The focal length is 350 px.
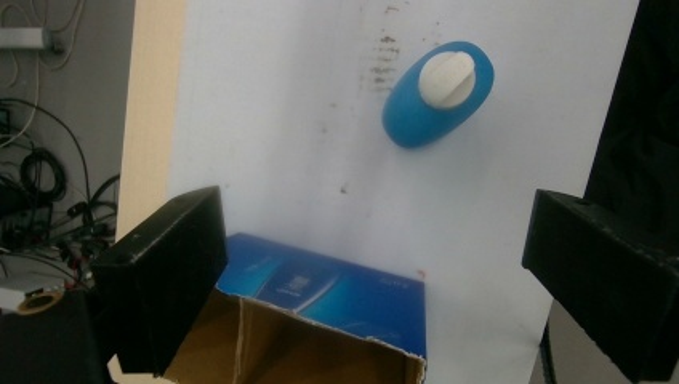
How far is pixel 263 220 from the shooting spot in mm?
448

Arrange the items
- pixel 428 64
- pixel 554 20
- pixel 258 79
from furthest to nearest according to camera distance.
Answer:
pixel 258 79 → pixel 554 20 → pixel 428 64

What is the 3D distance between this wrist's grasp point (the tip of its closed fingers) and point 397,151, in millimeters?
300

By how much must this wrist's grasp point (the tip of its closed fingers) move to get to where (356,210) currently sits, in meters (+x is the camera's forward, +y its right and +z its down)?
(0.307, 0.010, 0.014)

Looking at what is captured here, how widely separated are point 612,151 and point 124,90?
137.3 centimetres

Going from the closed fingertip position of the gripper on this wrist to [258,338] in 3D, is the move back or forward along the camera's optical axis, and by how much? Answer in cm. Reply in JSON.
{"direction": "forward", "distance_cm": 23.5}

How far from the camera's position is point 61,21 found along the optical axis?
1.223m

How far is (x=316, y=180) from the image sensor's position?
427 mm

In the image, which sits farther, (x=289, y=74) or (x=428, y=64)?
(x=289, y=74)

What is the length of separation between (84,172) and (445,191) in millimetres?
1377

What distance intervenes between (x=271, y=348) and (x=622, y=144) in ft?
1.677

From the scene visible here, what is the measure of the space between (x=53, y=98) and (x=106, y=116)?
0.236 m

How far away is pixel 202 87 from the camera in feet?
1.467

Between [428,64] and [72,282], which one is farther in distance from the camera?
[72,282]

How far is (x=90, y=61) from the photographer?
1.217 m

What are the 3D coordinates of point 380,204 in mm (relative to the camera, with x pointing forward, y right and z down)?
(413, 48, 14)

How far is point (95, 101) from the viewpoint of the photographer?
1.231 m

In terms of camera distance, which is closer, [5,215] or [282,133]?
[282,133]

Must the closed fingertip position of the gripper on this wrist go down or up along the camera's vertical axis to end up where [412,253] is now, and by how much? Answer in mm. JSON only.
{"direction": "down", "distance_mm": 65}

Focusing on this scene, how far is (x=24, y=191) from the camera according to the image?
127.5cm

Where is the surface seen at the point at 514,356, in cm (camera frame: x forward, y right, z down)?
(39.8, 20.2, 18.9)

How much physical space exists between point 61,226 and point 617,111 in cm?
167.8

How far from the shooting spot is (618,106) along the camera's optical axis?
0.465 m

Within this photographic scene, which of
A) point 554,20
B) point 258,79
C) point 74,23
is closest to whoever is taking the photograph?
point 554,20

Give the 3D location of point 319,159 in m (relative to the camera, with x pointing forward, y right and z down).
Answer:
(0.423, -0.025, -0.040)

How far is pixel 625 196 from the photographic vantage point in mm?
442

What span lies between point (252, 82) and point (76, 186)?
122.2 centimetres
